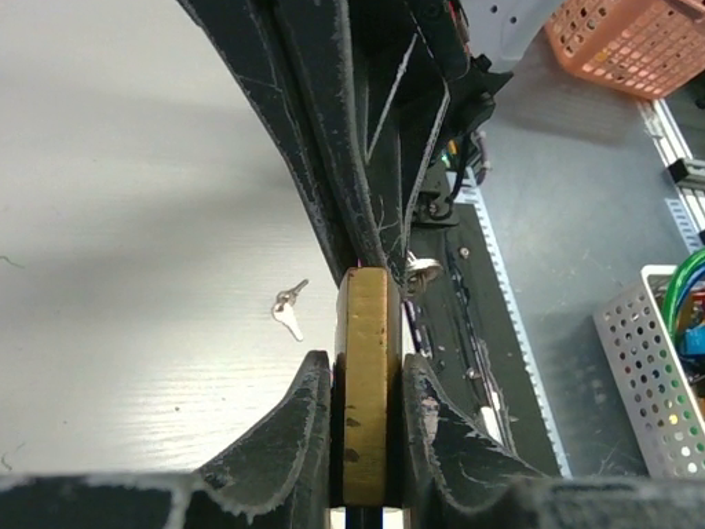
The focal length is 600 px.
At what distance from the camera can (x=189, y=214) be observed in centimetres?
49.1

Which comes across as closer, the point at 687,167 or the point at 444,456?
the point at 444,456

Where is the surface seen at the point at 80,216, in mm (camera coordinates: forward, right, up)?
(451, -201, 35)

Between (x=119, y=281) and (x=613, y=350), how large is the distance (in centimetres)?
47.6

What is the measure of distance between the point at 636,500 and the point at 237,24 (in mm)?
145

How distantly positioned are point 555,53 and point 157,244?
0.664 meters

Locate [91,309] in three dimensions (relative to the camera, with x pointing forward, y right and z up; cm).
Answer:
(42.3, -18.2, -3.2)

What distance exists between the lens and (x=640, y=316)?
568 millimetres

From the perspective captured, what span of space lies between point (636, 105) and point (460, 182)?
463 mm

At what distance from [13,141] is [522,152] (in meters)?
0.532

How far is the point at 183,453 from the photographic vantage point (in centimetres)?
40.1

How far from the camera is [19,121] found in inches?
18.39

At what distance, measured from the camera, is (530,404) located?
540mm

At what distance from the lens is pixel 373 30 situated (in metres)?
0.174

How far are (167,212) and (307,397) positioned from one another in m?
0.403

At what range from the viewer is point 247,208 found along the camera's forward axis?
51.7cm

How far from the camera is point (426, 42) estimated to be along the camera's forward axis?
180mm

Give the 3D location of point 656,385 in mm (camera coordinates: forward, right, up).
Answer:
(552, 291, -116)

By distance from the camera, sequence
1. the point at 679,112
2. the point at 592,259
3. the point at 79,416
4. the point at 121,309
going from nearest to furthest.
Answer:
the point at 79,416
the point at 121,309
the point at 592,259
the point at 679,112

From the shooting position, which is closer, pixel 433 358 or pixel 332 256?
pixel 332 256

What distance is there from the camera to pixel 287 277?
0.501 metres

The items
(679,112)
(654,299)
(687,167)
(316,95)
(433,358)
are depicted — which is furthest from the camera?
(679,112)

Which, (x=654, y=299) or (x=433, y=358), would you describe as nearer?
(x=433, y=358)
